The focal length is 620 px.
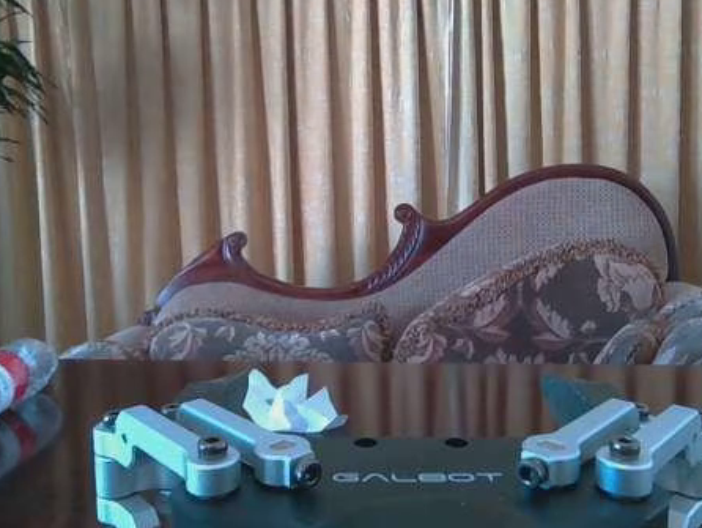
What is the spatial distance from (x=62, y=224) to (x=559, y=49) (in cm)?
219.8

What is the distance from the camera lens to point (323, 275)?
8.350ft

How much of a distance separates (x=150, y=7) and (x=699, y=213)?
234.7cm

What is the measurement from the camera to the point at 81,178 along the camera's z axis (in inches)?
104.39

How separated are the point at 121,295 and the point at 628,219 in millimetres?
2063

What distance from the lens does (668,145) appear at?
7.550 ft

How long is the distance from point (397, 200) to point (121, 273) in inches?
49.12

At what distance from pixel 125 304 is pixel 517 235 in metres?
1.755

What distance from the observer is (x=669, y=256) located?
1.808 meters

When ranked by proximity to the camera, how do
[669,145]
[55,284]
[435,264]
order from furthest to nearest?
1. [55,284]
2. [669,145]
3. [435,264]

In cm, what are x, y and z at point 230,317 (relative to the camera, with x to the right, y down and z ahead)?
(-35.3, 15.6, 183.2)

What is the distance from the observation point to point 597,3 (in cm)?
229.5

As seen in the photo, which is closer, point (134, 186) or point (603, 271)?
point (603, 271)

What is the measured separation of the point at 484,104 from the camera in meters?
2.387

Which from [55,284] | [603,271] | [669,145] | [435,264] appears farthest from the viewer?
[55,284]

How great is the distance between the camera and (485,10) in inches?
92.26

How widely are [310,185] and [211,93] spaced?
565 millimetres

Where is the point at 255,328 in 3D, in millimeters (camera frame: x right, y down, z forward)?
(-275, 186, 1807)

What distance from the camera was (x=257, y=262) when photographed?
2.585m

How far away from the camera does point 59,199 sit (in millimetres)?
2688

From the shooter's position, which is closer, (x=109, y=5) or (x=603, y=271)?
(x=603, y=271)

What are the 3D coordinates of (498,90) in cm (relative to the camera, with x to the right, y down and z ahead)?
(57.9, -68.2, 238.3)

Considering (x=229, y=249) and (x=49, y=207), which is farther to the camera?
(x=49, y=207)
